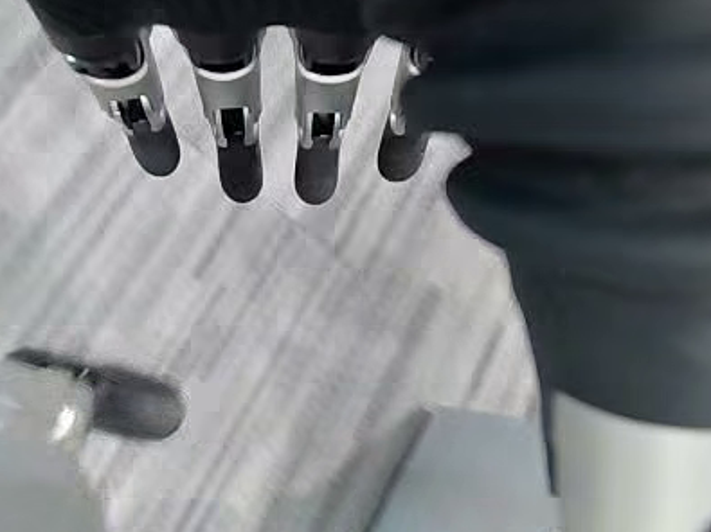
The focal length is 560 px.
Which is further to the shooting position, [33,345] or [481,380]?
[481,380]

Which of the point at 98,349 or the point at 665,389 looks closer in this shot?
the point at 665,389

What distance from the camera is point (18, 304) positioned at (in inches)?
20.18

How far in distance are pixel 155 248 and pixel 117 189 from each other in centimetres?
7.2

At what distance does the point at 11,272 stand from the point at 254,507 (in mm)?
352

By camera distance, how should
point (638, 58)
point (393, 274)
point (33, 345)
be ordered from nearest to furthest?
point (638, 58) → point (33, 345) → point (393, 274)

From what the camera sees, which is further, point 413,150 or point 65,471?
point 65,471

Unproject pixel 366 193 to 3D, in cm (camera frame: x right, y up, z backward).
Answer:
(1.1, 8.7, -67.4)

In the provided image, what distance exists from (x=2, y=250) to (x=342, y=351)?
37.5cm

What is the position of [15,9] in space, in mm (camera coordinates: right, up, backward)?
(-341, 258, -529)

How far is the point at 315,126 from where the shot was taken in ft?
0.540

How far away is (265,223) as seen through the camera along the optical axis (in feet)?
2.028

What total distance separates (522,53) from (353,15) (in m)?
0.045

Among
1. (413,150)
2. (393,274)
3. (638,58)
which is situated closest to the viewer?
(638,58)

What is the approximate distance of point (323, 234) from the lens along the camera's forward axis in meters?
0.648

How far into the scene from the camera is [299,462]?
0.621m

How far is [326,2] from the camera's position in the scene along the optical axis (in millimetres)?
85

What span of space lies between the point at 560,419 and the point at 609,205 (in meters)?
0.033

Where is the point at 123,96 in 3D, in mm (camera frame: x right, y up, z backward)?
(-61, 44, -141)

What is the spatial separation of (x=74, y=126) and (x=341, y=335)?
365mm

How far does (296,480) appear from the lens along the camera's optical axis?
0.619 metres

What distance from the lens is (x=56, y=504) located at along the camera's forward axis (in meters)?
0.228

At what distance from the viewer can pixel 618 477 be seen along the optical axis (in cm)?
6.9
